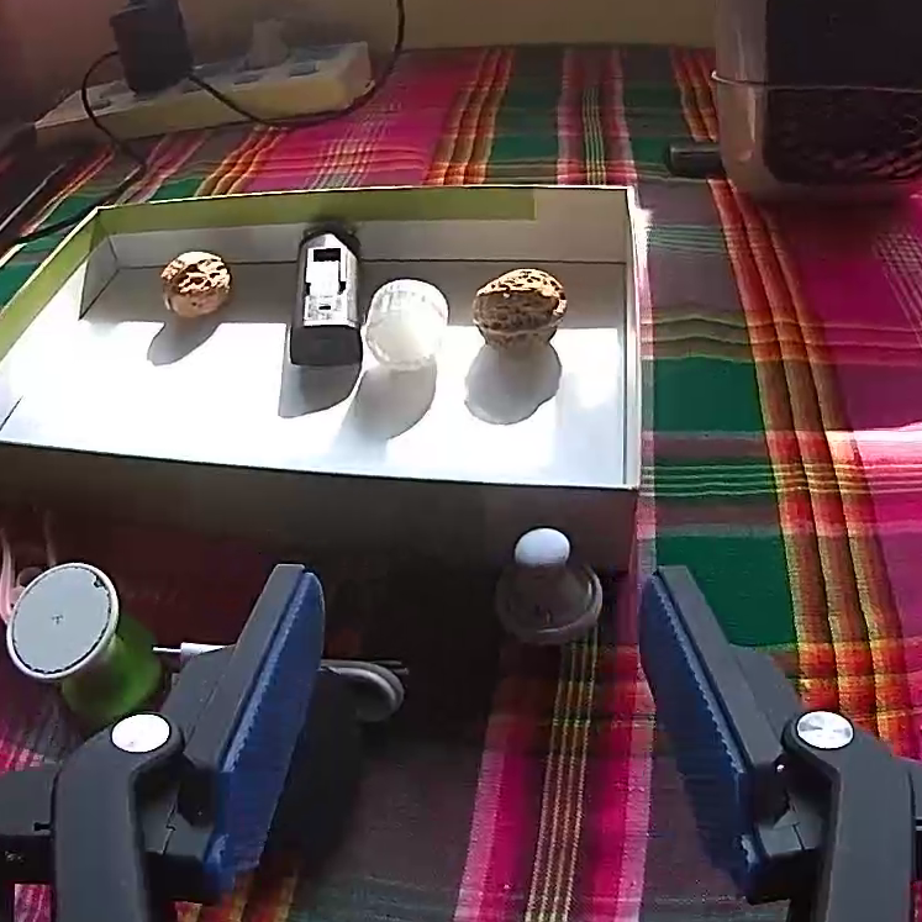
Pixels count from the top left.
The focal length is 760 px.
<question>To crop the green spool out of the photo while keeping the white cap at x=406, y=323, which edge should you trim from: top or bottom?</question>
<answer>bottom</answer>
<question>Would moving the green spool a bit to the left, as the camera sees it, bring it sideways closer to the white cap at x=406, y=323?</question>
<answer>no</answer>
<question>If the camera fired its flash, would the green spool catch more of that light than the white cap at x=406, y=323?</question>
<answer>yes</answer>
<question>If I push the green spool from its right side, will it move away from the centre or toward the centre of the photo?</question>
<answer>away from the centre</answer>
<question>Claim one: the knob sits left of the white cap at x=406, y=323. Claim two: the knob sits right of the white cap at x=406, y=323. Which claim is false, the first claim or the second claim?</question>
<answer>the first claim</answer>
